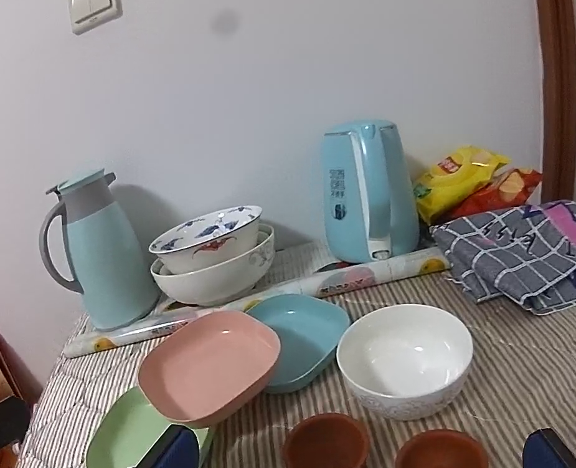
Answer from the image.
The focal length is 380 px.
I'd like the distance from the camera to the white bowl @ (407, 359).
Around 35.0 centimetres.
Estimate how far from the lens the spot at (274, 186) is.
Maybe 65.8 centimetres.
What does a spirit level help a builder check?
Whether a surface is level or plumb
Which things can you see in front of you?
I can see a light blue pitcher, a tall light blue kettle-like appliance, several bowls in white, pink, blue, green and brown, a long rolled-up sheet, yellow and red packets, and a dark patterned cloth.
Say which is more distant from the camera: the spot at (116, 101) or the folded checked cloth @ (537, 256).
The spot at (116, 101) is the more distant one.
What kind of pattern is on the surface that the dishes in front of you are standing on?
It has a pattern of thin dark and light stripes.
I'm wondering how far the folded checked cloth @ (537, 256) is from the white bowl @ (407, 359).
Somewhere around 25.4 centimetres.
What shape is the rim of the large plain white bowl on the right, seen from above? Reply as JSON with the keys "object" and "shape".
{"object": "white bowl rim", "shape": "round"}
